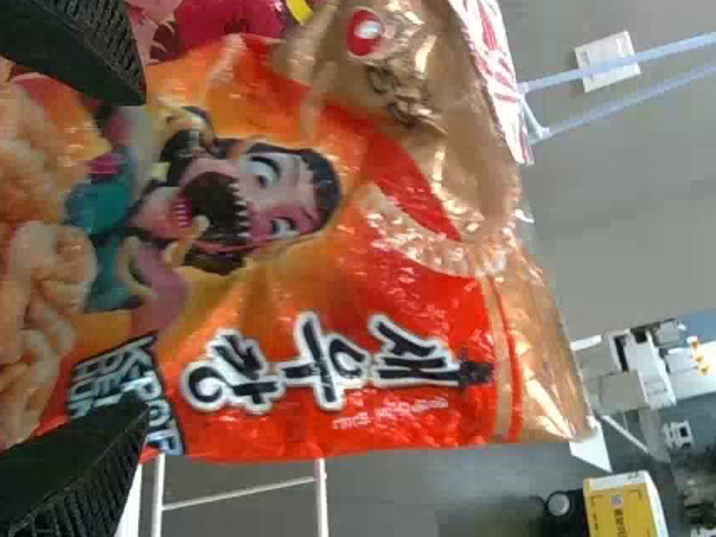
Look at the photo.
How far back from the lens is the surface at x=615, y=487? 4.067 meters
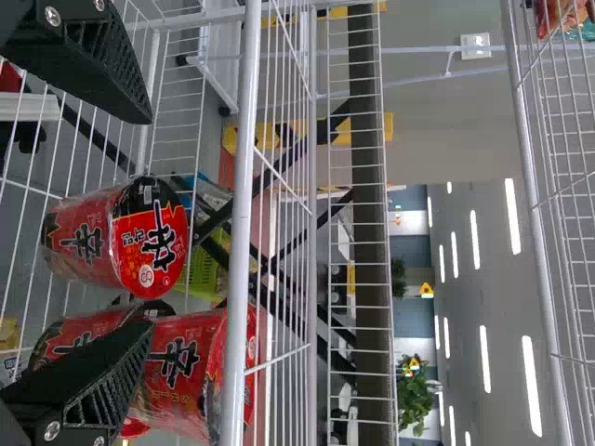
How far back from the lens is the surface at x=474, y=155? 1.805 meters
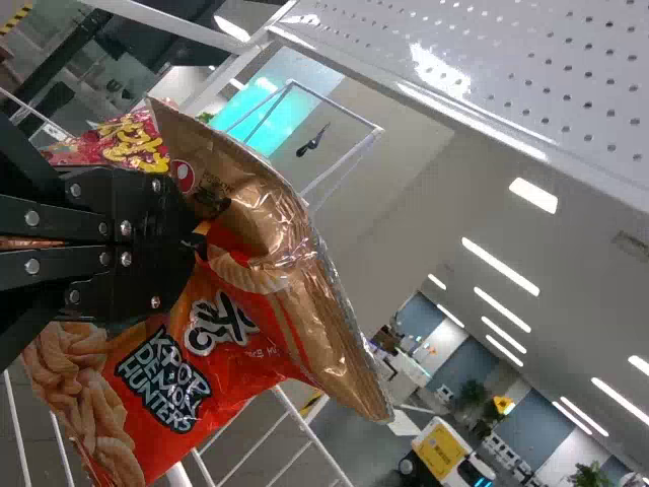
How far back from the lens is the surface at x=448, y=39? 0.362 meters
